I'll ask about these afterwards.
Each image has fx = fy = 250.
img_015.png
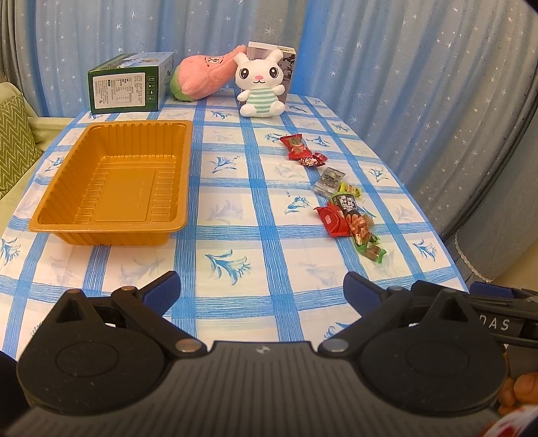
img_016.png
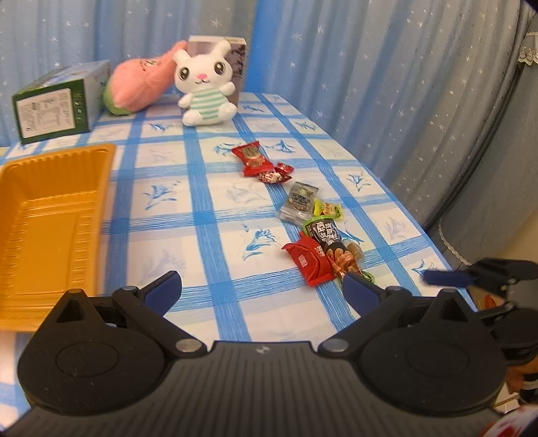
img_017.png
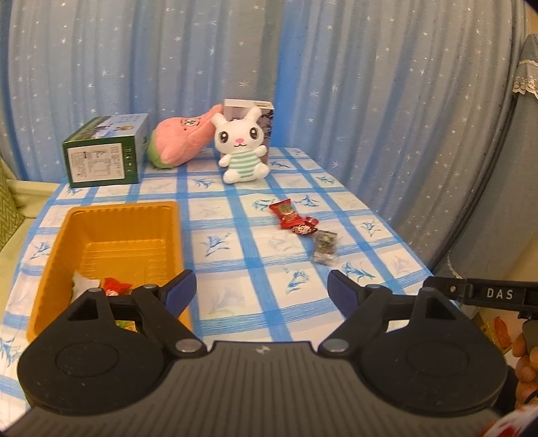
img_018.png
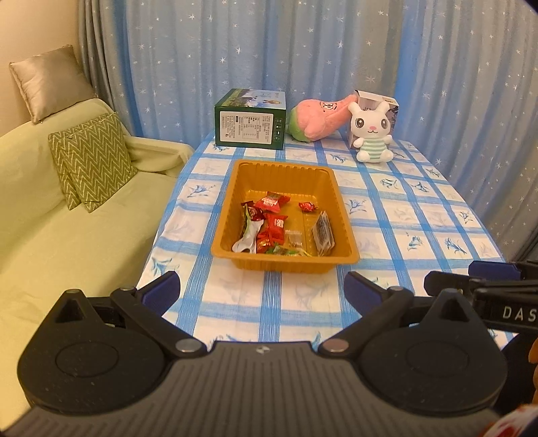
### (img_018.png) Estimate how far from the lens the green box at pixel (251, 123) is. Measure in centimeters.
Approximately 68.6 cm.

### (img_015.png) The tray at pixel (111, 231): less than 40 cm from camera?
yes

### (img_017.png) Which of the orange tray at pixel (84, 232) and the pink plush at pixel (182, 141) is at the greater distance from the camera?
The pink plush, it's more distant.

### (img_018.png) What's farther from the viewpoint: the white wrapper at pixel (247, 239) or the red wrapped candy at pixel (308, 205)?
I think the red wrapped candy.

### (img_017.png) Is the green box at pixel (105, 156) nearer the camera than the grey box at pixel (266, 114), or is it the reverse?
It's the green box.

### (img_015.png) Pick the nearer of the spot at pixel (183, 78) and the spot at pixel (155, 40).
I'd say the spot at pixel (183, 78).

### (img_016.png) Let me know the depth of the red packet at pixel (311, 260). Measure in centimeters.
Close to 28.1 cm.

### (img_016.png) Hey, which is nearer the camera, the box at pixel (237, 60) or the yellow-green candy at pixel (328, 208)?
The yellow-green candy is in front.

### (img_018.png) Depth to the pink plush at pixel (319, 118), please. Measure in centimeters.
Estimated at 72.4 cm.

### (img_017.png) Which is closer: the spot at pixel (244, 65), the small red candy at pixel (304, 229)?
The nearer one is the small red candy at pixel (304, 229).

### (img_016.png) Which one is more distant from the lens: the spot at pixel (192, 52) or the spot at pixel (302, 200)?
Farther: the spot at pixel (192, 52)

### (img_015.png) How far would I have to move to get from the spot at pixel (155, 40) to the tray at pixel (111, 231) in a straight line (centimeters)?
I'd say 88.6 cm.

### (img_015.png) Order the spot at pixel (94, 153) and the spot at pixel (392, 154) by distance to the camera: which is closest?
The closer one is the spot at pixel (94, 153).

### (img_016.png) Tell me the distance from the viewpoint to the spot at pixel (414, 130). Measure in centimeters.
Roughly 92.1 cm.

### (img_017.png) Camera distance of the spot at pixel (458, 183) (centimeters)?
Estimated at 99.3 cm.

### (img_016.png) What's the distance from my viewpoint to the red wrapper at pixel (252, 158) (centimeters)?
About 40.2 cm from the camera.

